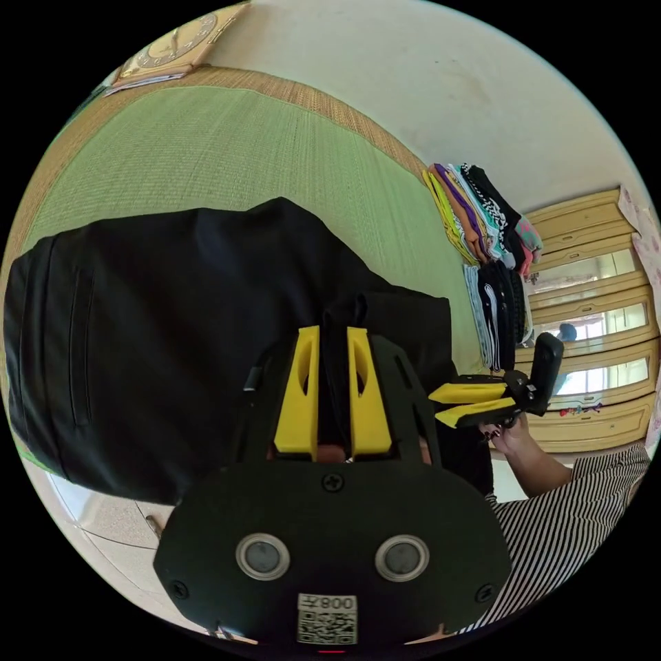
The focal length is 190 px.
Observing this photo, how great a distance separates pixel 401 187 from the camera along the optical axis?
556 mm

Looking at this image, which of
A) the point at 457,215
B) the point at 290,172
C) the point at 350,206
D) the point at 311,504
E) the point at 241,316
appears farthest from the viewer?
the point at 457,215

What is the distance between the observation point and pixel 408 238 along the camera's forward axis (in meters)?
0.501

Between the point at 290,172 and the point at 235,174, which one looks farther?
the point at 290,172

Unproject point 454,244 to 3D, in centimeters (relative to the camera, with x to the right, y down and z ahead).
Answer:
(58.7, -44.4, 75.9)

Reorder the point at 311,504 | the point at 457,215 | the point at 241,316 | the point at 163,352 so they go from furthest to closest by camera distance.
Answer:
1. the point at 457,215
2. the point at 241,316
3. the point at 163,352
4. the point at 311,504

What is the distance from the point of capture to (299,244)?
256 mm

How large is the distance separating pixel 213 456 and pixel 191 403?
0.068 m

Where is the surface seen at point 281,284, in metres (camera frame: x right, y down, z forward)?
(-0.066, -0.069, 0.242)

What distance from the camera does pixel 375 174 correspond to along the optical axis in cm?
46.9

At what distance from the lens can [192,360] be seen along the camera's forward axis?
0.604ft

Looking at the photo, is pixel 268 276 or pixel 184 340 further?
pixel 268 276

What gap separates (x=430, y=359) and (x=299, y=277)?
1.092ft

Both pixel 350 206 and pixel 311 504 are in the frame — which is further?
pixel 350 206

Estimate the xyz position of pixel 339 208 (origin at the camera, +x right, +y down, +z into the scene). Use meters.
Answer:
(0.016, -0.275, 0.362)

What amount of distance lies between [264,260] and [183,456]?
26.0 cm

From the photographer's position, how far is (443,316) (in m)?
0.444

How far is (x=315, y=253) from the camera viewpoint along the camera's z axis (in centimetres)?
26.8

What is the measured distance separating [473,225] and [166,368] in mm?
1087

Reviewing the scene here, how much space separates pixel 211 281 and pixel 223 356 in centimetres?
9.1

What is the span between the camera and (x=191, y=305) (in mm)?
189

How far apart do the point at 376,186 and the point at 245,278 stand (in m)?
0.497

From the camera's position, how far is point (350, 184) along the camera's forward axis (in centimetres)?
39.4
